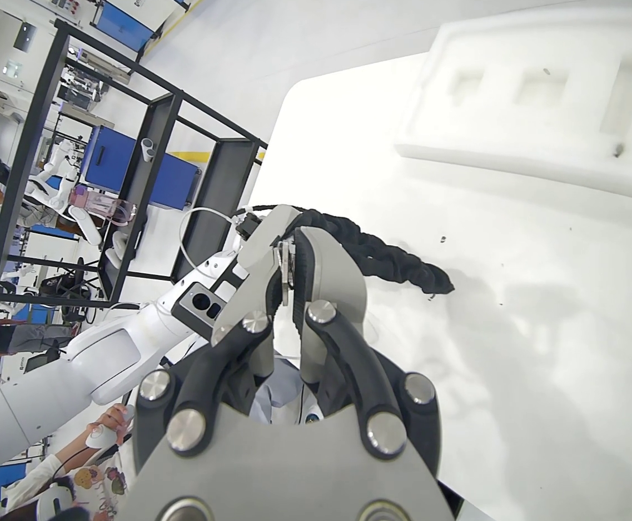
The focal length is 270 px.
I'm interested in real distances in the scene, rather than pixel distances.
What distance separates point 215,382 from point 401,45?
1692mm

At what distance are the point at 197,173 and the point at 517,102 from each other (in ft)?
8.10

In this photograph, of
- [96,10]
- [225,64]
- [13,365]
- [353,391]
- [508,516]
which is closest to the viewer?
[353,391]

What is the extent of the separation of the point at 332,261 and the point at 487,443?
0.37 m

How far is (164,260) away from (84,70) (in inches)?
79.40

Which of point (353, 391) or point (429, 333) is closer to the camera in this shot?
point (353, 391)

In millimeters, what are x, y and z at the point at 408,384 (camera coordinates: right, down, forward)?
(25, 33, 74)

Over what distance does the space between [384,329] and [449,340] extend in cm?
9.1

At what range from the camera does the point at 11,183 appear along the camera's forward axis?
0.60m

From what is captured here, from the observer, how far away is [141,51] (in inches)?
190.00

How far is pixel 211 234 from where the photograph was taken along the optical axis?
1.24 m

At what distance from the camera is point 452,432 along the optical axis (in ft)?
1.13

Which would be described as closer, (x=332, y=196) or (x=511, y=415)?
(x=511, y=415)

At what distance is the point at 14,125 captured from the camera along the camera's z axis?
160.28 inches

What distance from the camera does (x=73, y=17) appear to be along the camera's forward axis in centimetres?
399.3

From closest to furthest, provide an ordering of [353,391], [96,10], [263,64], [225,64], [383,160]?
[353,391] → [383,160] → [263,64] → [225,64] → [96,10]

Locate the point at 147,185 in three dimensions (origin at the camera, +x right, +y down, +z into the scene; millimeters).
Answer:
(-598, -265, 871)

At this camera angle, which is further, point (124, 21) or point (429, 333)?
point (124, 21)

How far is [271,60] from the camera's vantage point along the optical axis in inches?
77.87

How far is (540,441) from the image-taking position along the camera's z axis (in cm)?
29.1

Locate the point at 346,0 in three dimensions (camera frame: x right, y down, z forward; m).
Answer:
(0.201, -1.686, 1.569)

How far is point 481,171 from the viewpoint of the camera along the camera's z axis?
371 mm

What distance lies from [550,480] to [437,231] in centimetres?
31.5
